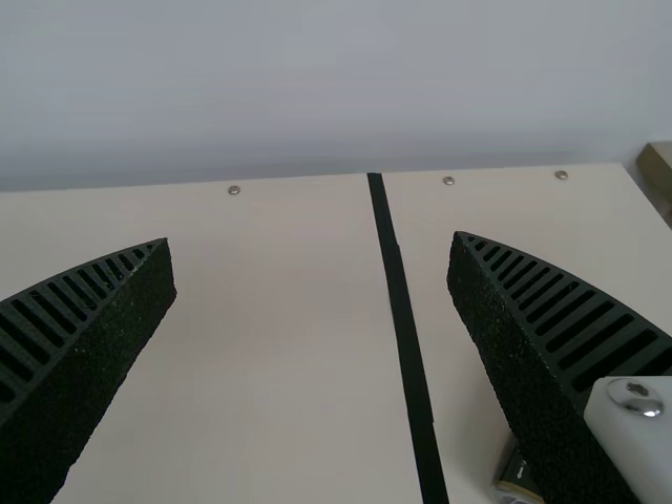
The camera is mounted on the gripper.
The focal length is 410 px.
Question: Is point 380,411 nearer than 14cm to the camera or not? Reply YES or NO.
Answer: NO

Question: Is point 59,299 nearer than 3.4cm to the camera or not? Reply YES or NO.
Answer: NO

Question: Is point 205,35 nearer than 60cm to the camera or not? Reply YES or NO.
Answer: YES

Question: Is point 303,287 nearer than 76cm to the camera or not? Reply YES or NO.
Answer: YES

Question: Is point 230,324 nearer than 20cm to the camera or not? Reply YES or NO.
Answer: NO

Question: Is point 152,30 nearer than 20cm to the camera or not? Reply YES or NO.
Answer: NO

